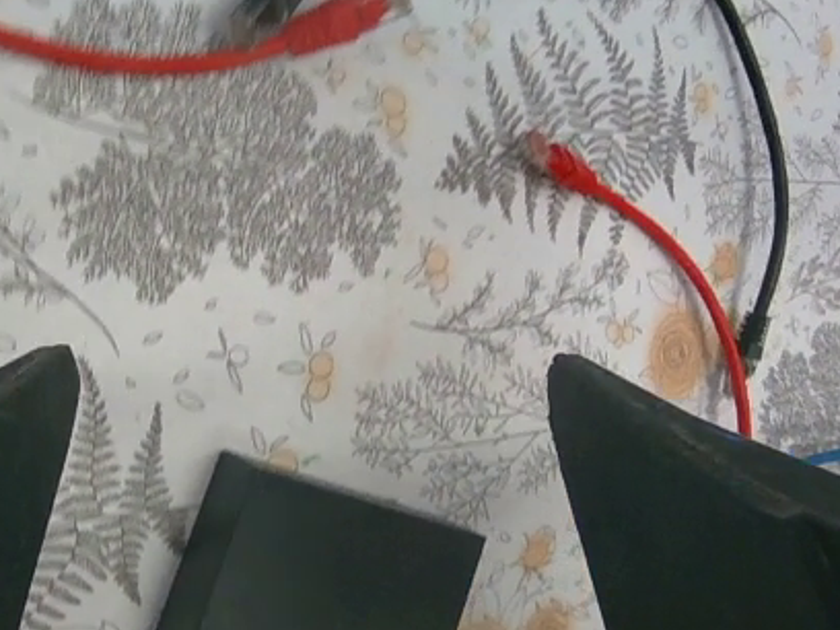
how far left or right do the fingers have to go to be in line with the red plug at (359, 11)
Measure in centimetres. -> 1.3 centimetres to the right.
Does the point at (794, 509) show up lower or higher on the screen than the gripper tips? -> Lower.
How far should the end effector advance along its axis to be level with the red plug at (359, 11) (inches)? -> 5.6 inches.
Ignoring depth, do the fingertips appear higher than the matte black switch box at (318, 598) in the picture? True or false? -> True.
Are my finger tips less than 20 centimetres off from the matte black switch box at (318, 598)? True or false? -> True.
